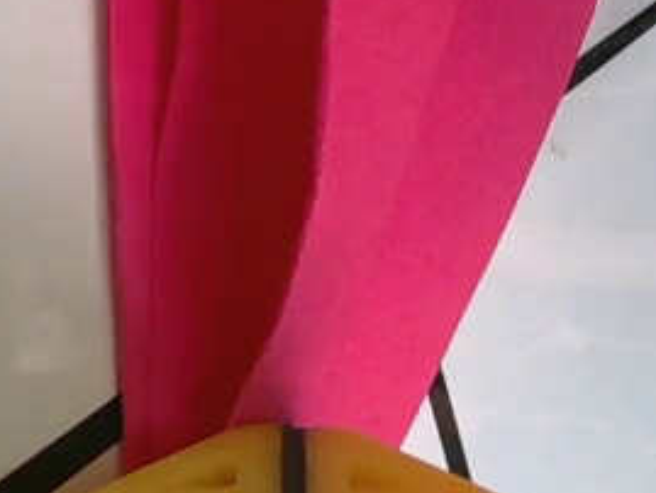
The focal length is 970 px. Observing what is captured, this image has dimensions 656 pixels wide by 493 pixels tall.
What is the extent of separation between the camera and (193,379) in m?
0.093

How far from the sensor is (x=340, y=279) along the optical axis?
0.334 feet

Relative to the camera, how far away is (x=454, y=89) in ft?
0.388

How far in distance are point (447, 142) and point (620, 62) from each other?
0.063 metres

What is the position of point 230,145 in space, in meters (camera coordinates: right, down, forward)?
(-0.009, -0.010, 0.091)

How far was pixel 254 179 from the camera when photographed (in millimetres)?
92

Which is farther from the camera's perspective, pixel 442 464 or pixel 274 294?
pixel 442 464

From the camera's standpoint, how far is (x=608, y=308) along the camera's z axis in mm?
165

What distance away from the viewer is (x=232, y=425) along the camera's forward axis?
96 millimetres

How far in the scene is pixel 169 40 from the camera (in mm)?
88

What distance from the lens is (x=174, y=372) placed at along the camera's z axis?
0.303 feet

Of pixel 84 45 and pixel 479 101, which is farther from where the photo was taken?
pixel 479 101

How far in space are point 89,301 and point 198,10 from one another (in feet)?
0.093

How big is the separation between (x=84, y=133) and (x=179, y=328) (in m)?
0.020

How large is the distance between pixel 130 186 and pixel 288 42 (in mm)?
20

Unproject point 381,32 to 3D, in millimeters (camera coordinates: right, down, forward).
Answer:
(5, -22, 97)

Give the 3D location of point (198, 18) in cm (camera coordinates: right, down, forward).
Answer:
(-1.2, -2.1, 8.8)

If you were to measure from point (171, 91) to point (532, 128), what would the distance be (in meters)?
0.063

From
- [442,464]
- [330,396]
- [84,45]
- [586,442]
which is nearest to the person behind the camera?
[84,45]

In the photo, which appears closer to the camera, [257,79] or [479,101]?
[257,79]

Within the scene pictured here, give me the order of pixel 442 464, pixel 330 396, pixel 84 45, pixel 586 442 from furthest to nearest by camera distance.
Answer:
pixel 586 442 → pixel 442 464 → pixel 330 396 → pixel 84 45

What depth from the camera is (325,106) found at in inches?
3.64
